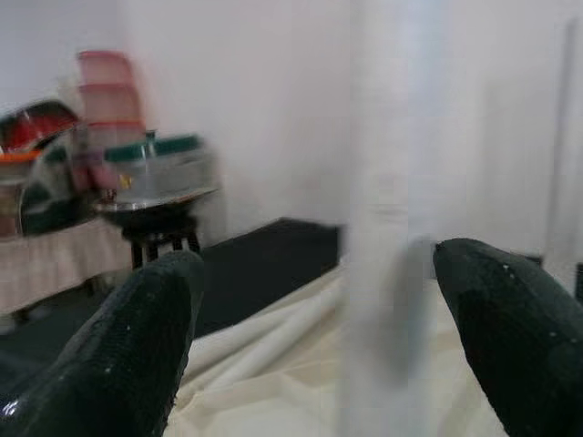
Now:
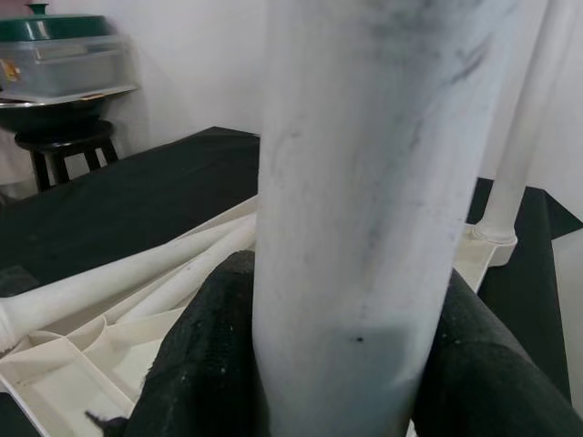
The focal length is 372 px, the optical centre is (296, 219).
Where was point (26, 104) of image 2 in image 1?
[133, 205]
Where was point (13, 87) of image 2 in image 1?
[124, 192]
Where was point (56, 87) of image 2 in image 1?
[157, 192]
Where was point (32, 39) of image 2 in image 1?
[144, 158]
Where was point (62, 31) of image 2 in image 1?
[165, 150]
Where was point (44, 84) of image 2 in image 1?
[148, 189]
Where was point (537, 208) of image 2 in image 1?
out of view
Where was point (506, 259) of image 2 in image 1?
hidden
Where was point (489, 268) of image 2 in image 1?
hidden
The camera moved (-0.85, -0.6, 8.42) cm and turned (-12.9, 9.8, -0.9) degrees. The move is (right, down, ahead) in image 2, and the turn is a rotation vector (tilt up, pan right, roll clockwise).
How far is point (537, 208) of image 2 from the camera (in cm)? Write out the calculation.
Match in image 1: out of view, so can't triangulate
Depth ~ 64.0 cm
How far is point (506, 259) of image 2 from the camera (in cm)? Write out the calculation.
Match in image 1: hidden, so can't triangulate
Depth ~ 49.2 cm
